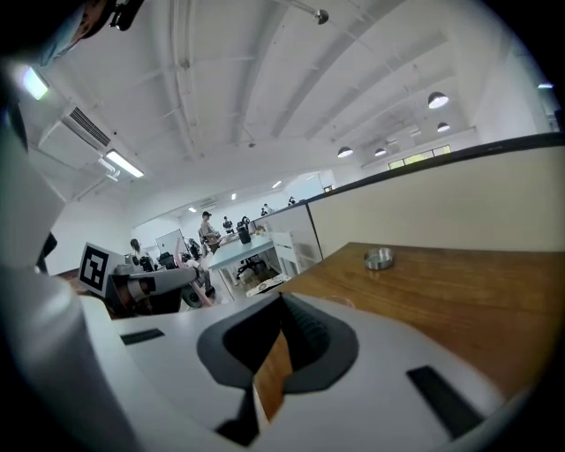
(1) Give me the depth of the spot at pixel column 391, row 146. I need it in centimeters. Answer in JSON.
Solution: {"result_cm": 439.7}
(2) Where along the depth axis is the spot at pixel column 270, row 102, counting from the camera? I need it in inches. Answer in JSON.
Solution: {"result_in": 105.6}
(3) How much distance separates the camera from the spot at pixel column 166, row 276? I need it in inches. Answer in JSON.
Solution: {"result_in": 5.4}
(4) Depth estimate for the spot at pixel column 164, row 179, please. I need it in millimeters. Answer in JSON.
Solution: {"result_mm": 3237}
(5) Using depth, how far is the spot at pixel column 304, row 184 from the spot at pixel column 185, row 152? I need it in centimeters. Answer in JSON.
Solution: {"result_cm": 440.2}
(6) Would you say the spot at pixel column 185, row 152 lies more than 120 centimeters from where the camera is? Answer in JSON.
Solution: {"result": true}
